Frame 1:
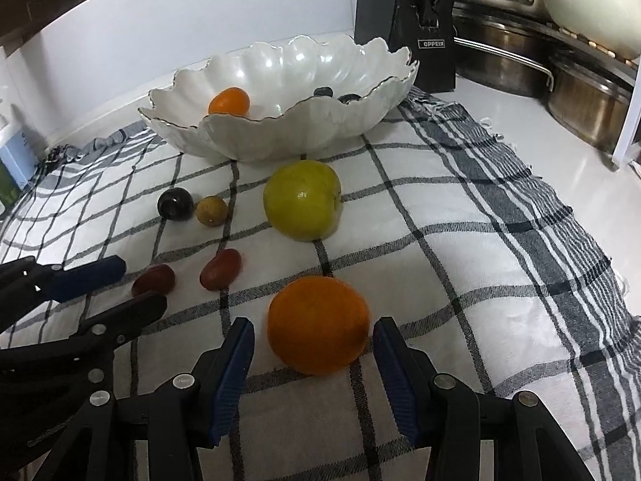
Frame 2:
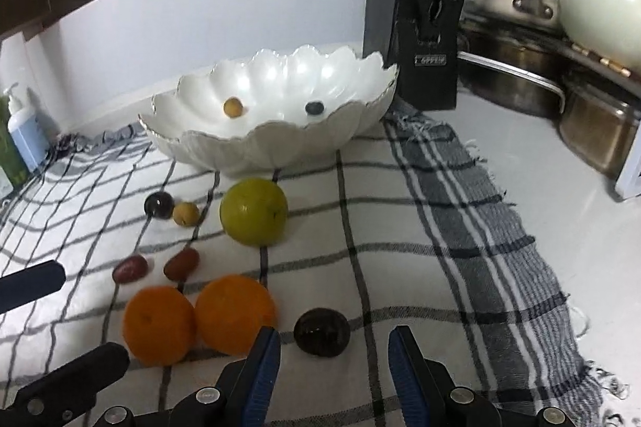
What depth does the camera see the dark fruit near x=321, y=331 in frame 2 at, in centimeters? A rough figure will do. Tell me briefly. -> I'd say 16 cm.
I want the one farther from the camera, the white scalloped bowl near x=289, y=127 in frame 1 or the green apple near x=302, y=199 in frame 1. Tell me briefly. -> the white scalloped bowl
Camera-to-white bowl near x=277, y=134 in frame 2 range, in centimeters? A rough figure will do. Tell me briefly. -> 22 cm from the camera.
